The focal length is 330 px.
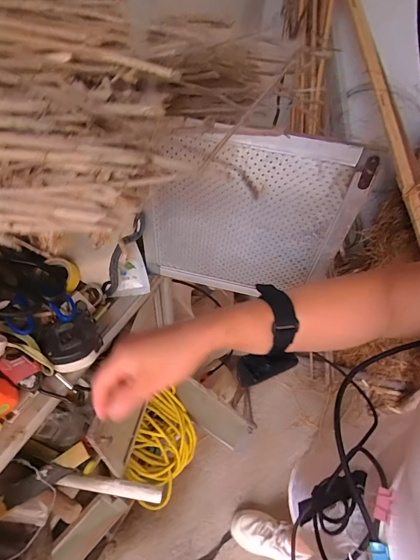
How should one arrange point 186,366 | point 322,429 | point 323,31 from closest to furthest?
point 186,366 < point 323,31 < point 322,429

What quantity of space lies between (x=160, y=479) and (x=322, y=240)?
0.762 meters

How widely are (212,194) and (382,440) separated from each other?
393 mm

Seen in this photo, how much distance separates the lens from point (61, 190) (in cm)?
17.3

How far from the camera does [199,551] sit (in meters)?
1.063

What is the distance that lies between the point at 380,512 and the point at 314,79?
3.893ft

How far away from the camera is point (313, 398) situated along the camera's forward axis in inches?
54.96

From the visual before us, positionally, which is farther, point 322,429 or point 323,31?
point 322,429

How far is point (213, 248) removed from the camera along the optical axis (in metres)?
0.486

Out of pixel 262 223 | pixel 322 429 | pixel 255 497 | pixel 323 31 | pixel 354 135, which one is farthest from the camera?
pixel 354 135

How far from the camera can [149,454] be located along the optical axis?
2.926 feet

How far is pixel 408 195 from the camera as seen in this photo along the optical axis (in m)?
1.206

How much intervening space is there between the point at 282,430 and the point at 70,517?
966mm

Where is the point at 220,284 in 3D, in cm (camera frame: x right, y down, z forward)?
(1.6, 0.7, 53.4)

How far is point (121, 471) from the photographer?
59.4 cm

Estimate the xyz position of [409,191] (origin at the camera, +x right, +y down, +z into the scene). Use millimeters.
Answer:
(717, -318, 1201)

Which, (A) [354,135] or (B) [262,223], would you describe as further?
(A) [354,135]

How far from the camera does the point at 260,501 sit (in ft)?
3.820

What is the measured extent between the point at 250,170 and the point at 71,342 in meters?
0.299

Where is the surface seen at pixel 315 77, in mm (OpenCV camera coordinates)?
(343, -655, 1083)

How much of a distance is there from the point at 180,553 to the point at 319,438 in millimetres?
629

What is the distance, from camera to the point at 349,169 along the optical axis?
35.8cm

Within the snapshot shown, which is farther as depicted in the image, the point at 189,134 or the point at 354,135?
the point at 354,135
